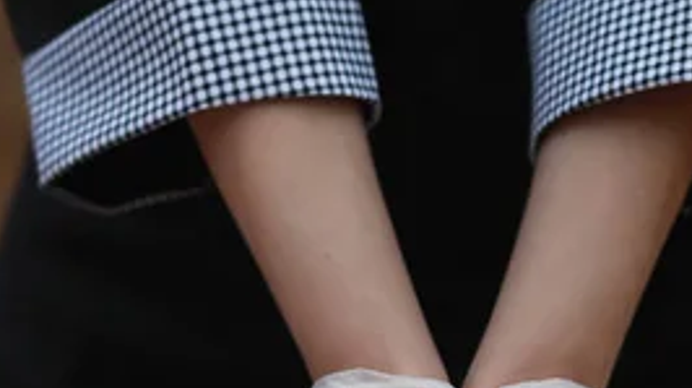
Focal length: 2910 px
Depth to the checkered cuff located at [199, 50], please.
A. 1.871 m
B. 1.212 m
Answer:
B.
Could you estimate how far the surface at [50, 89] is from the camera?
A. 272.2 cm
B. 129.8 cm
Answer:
B.
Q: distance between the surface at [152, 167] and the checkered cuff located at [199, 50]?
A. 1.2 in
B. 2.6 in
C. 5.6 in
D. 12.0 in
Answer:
C.
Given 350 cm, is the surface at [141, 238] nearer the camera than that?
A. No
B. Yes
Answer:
B.
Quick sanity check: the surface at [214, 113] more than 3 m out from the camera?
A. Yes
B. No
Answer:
B.
